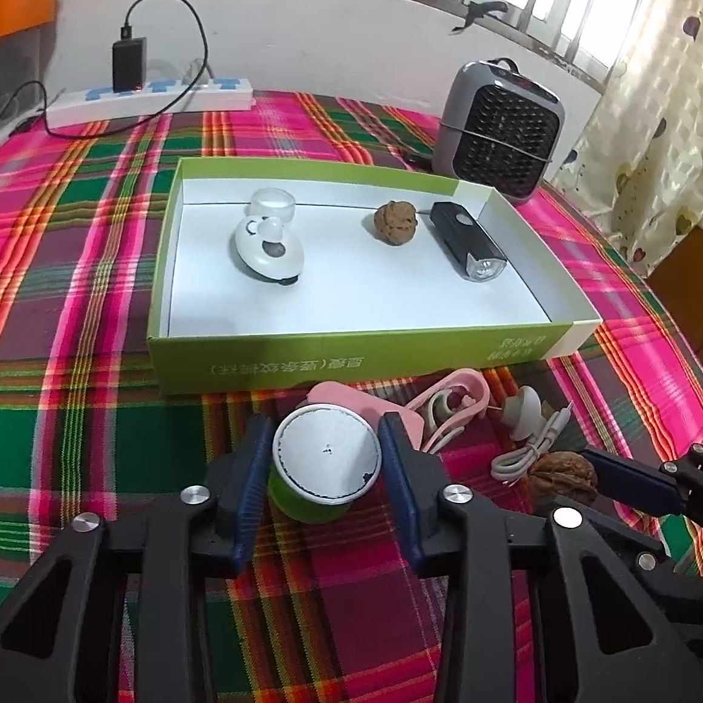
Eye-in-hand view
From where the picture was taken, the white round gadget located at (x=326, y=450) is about 4.3 in away.
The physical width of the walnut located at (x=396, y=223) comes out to 1.1 in.
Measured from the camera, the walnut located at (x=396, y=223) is 8.6 in away.
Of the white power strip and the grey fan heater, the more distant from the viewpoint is the white power strip.
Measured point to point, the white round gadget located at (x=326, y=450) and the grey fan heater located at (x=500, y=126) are 12.2 in apart.
